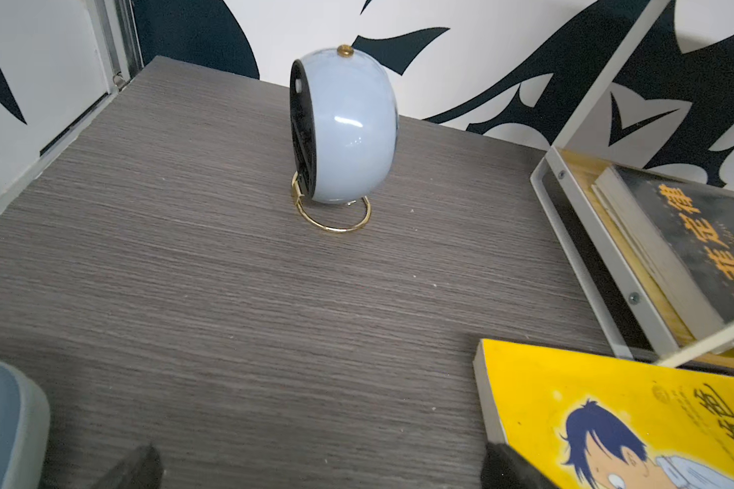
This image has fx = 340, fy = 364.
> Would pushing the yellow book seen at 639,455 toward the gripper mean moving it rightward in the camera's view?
no
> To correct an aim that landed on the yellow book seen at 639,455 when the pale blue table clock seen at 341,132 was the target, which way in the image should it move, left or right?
left
